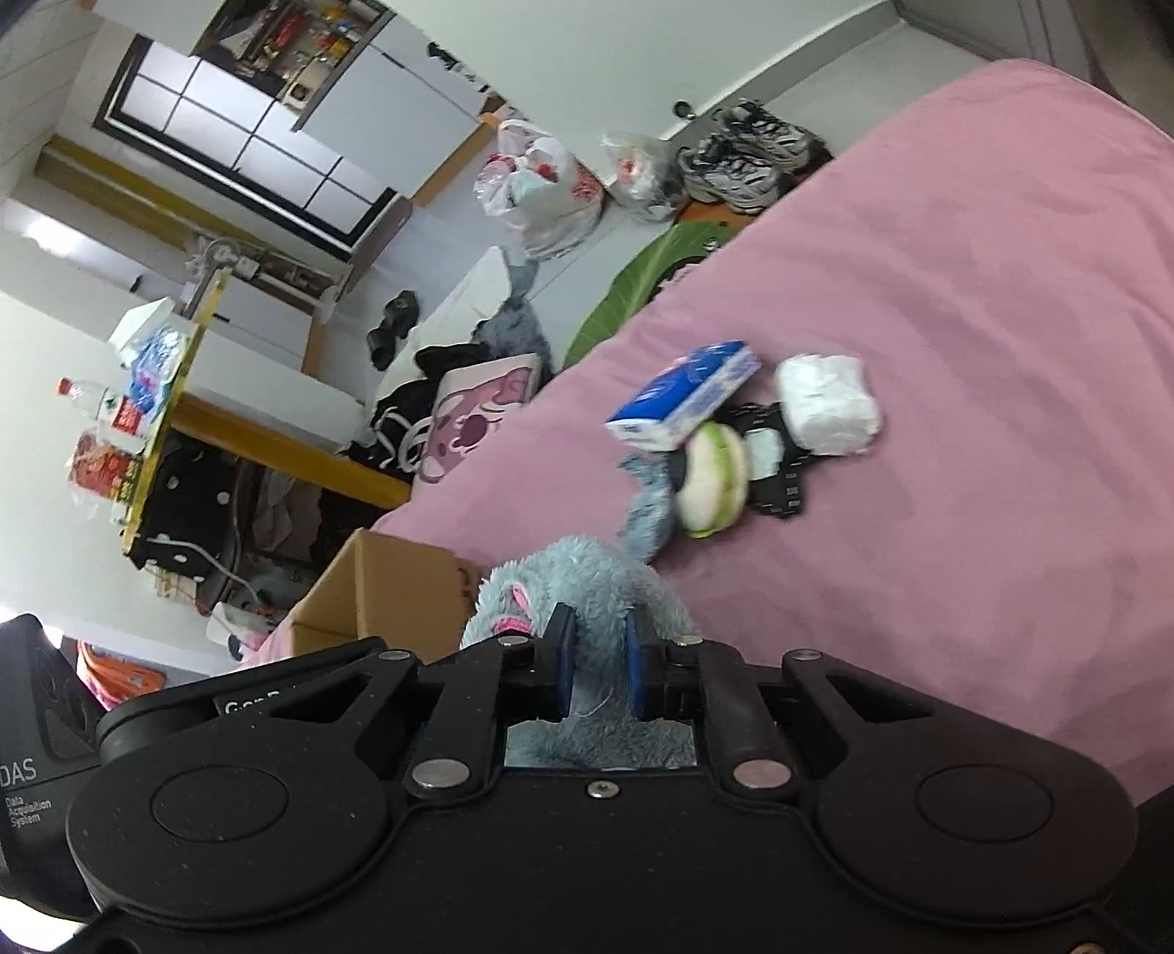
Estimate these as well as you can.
Q1. Would a stick that only spans the distance from the camera to the grey fluffy toy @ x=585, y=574 be long enough to touch the blue tissue pack from the camera?
A1. no

Q2. If the gripper ignored the item closer to the image's top edge, which of the blue tissue pack or the grey fluffy toy would it pick?
A2. the grey fluffy toy

